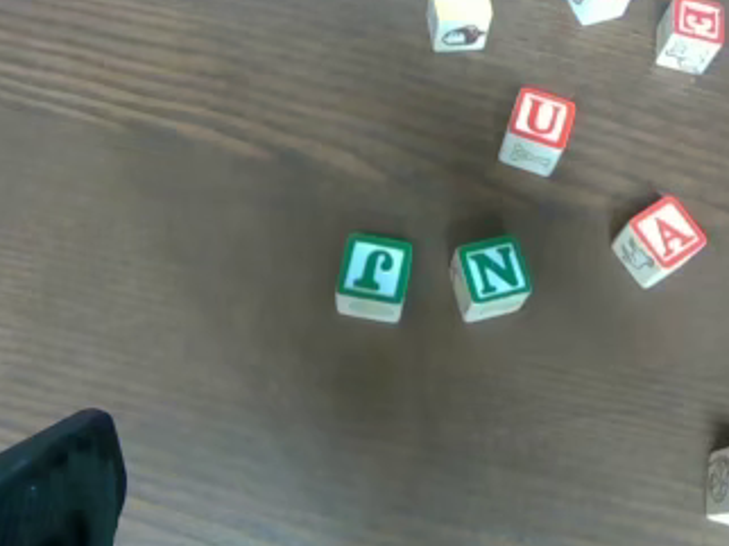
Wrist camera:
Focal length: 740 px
The green-faced cube at (372, 282) sits on which side of the fingers, left or right?
left
If the end effector travels 0.09 metres straight along where it's pointed, does it stop short of the green-faced cube at (372, 282)?
yes
